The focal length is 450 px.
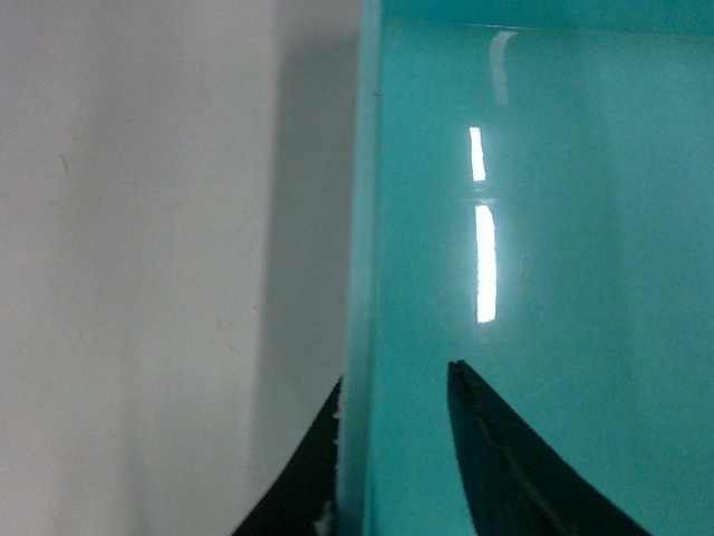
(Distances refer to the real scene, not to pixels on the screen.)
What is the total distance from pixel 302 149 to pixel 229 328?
0.081 metres

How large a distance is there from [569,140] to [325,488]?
17.4 centimetres

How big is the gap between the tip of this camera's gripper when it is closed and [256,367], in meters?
0.087

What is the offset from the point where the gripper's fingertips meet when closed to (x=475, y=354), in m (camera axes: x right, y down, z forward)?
(0.030, 0.005, 0.059)

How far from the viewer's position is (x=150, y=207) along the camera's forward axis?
0.182 m

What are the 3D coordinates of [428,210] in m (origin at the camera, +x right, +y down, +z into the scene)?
(0.024, -0.026, 0.172)

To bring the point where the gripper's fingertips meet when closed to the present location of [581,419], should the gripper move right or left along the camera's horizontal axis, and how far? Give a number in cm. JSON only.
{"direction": "right", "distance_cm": 6.8}

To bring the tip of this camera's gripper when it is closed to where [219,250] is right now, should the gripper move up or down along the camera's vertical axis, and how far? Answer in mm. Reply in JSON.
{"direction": "up", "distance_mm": 33}

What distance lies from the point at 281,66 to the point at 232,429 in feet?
0.507

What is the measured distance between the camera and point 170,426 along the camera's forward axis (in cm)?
16.5

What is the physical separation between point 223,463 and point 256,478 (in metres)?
0.014

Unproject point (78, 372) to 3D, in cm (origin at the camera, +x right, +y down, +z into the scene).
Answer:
(-10.7, 3.5, 16.7)

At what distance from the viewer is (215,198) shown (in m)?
0.184

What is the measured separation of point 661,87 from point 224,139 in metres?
0.190

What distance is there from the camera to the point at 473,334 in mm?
162

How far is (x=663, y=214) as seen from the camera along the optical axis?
18.0 cm

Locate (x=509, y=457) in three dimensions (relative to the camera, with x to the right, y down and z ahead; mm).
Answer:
(23, 29, 71)

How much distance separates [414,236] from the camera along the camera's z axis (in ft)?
0.554

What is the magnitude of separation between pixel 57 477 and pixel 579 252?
209mm

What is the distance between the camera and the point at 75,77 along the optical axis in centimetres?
19.3

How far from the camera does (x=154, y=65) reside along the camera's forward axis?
197mm

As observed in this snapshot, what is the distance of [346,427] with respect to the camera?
0.075 metres
